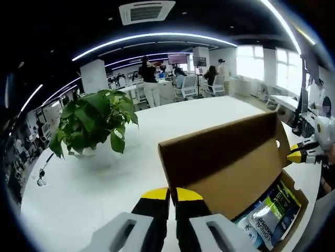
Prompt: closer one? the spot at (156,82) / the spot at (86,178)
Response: spot at (86,178)

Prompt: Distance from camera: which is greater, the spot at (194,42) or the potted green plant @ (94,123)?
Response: spot at (194,42)

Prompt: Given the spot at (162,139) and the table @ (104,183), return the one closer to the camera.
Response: table @ (104,183)

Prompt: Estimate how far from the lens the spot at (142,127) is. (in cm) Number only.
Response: 63.2

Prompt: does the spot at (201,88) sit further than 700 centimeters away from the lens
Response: no

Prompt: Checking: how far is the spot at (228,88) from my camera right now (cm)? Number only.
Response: 303.9

